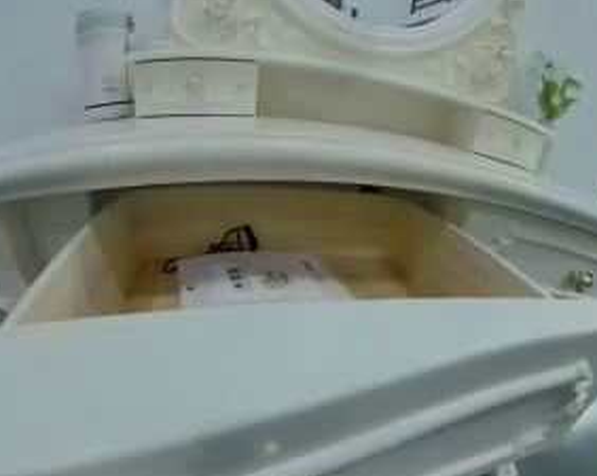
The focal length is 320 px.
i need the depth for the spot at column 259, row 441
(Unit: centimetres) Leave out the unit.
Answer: 7.0
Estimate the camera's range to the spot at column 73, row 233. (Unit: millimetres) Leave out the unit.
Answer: 236
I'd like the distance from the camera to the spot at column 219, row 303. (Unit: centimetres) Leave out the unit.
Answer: 26.6
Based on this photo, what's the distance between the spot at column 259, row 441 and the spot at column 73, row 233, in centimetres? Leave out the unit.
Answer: 24.4
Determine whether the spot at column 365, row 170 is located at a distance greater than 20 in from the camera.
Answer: no
